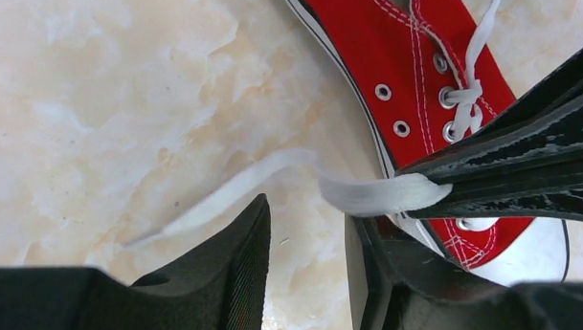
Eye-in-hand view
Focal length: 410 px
> Could you work out the distance between the point at (35,314) and the point at (257,95)? [cm]
19.4 cm
> Next: depth of the point at (302,37) minus depth of the point at (212,244). [cm]
13.0 cm
> Which one is closer up, the point at (257,95) or the point at (35,314)?
the point at (35,314)
> Distance of the point at (284,95) relative to the point at (212,244)? [cm]
13.9 cm
> So how far away from us is the point at (216,131) in this picture? [cm]
21.8 cm
> Work out how far the point at (216,131) is from the point at (302,37). [cm]
7.2 cm
> Please tell me the depth of the point at (116,24) as seen from the camera. [cm]
21.1 cm
